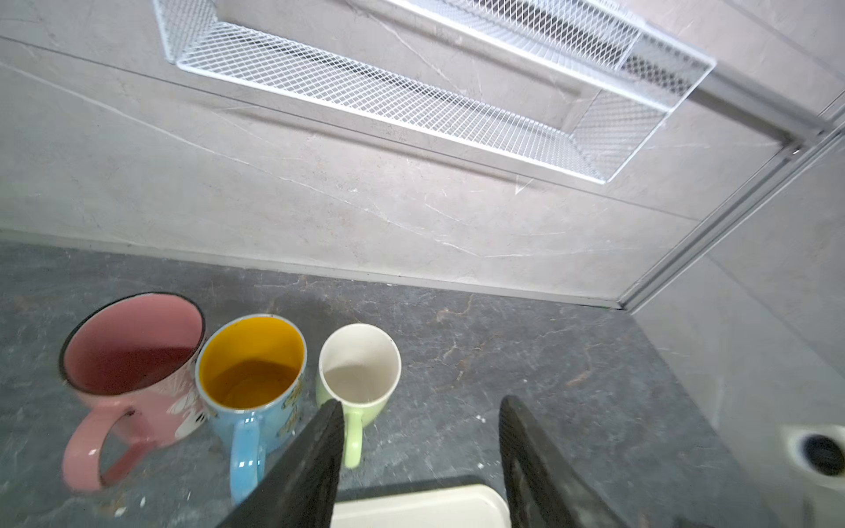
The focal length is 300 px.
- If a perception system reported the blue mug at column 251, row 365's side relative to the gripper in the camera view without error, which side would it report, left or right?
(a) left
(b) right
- a
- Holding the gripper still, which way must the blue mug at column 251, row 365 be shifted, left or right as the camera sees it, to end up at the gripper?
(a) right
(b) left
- a
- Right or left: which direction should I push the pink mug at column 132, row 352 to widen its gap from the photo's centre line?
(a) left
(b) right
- a
